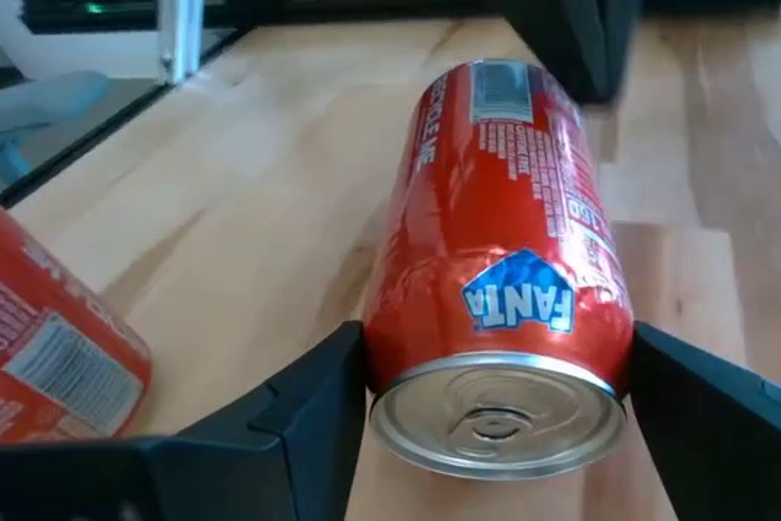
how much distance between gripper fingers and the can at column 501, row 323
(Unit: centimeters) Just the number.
2.7
